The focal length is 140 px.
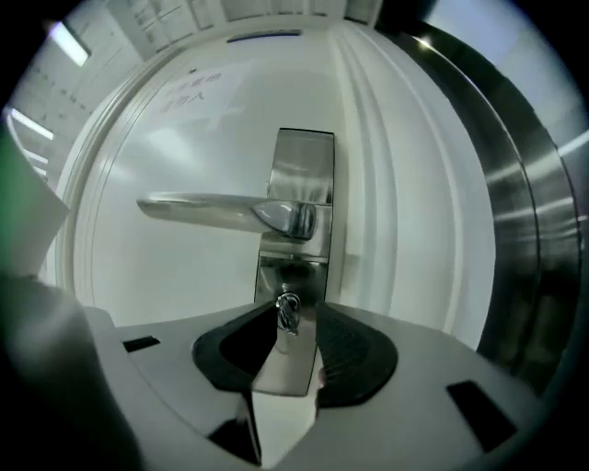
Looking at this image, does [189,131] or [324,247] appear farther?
[189,131]

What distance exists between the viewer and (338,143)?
149 millimetres

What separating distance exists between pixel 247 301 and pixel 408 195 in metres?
0.19

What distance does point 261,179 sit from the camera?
147 mm

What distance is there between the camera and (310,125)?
0.16m

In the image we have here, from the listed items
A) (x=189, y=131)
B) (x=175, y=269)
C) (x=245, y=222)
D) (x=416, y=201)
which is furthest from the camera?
(x=189, y=131)

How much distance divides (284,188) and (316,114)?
0.13 m

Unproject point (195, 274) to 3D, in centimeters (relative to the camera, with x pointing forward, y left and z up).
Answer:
(13.4, 11.4, -4.5)

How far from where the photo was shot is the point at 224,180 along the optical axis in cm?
14.7

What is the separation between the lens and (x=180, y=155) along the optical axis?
152mm

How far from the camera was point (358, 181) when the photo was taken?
0.12m

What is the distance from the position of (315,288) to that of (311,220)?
0.07 metres

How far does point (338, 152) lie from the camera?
5.77 inches

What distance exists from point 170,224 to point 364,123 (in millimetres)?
263

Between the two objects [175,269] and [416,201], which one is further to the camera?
[175,269]

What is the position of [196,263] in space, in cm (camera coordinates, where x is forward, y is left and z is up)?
(13.5, 11.3, -3.3)

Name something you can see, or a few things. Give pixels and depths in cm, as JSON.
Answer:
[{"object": "steel lock plate", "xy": [299, 212], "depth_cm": 7.6}, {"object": "lever handle", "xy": [213, 211], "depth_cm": 7.1}, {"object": "key", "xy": [287, 313], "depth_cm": 11.9}]

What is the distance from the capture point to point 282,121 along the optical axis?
0.16 meters
